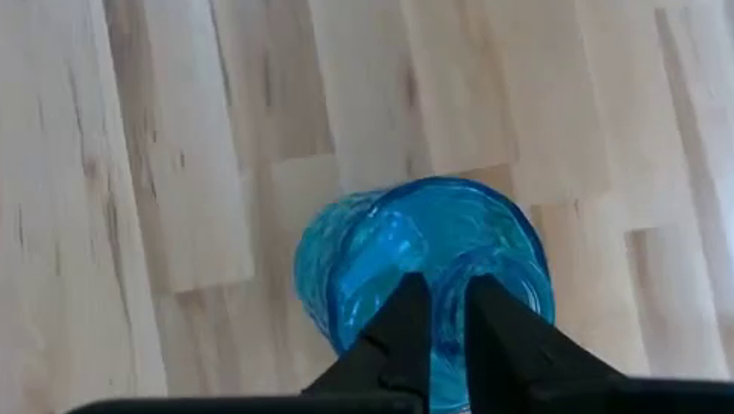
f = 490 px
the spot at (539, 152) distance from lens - 238 millimeters
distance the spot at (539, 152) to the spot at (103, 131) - 198 millimeters
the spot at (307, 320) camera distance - 221 millimeters
